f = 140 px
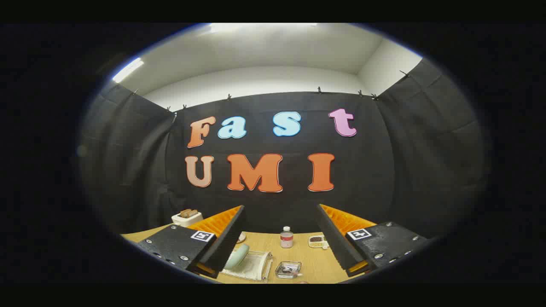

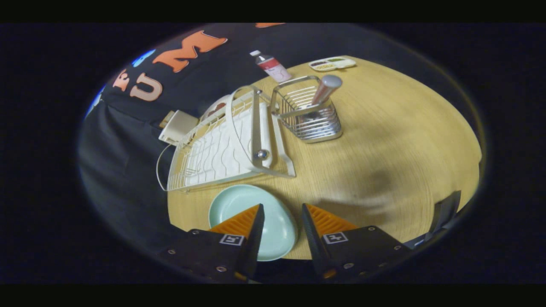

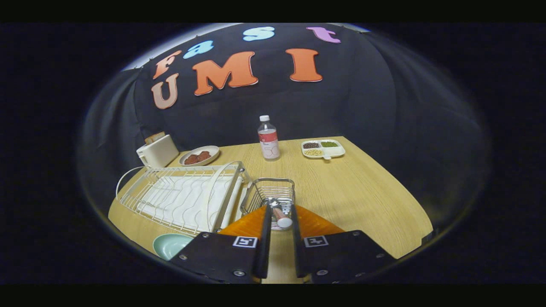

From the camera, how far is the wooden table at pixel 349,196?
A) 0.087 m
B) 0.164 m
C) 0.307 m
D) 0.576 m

C

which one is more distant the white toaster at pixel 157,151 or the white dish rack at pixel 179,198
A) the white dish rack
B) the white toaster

B

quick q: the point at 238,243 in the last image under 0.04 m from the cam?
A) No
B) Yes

A

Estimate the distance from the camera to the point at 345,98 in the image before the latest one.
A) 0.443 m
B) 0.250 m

B

